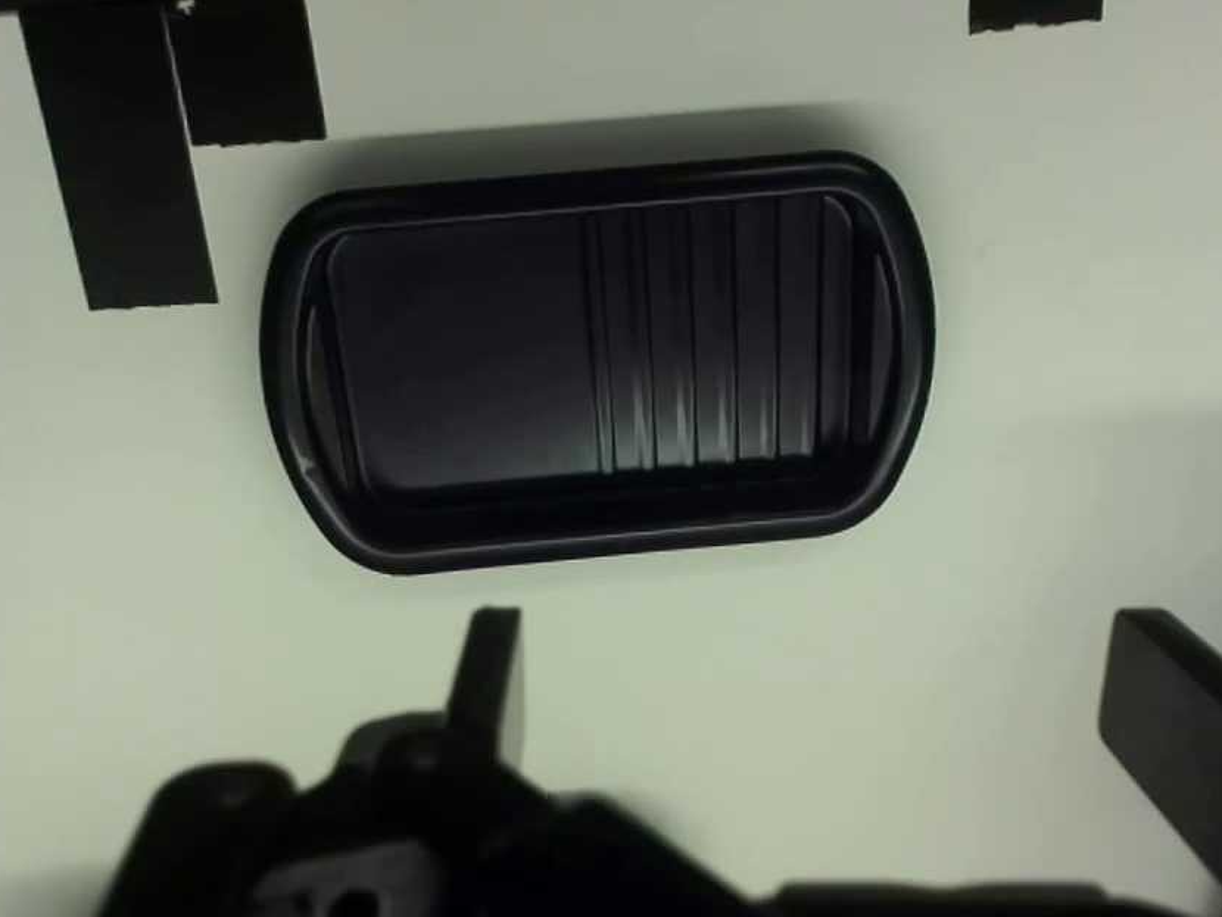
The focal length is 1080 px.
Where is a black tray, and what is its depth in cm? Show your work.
Position in the image: (598, 359)
Edge pixels: (265, 392), (933, 334)
Size in pixels = sqrt((933 - 265)^2 + (392 - 334)^2) = 671 px
Physical size ≈ 25.8 cm
Depth = focal length * physical size / size in pixels = 1080 * 25.8 / 671 = 41.5 cm
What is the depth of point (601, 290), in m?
0.430
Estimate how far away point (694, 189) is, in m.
0.406
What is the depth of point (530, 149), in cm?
41.0
